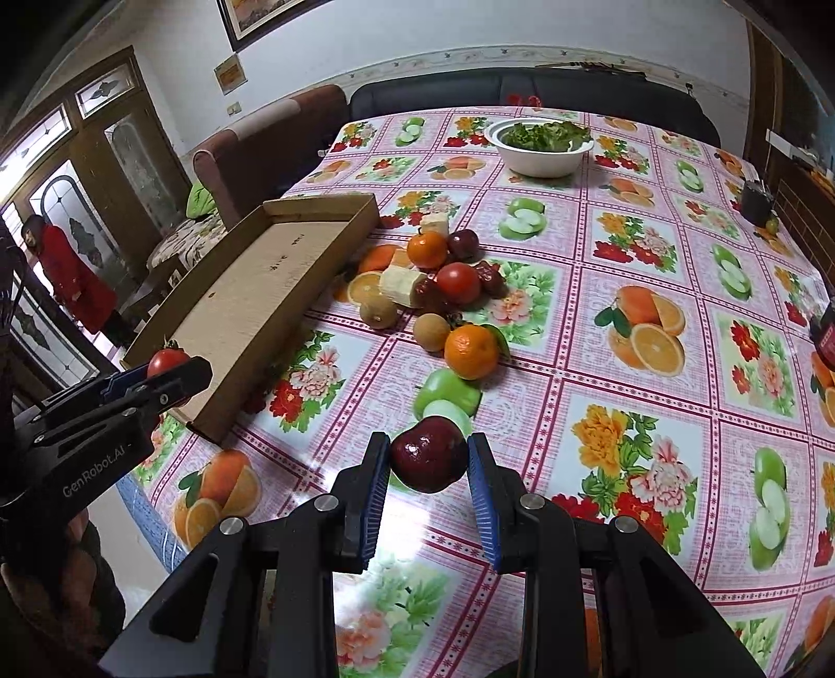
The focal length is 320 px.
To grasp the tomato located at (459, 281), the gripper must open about 0.030 m.
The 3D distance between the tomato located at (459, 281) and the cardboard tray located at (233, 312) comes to 0.242 m.
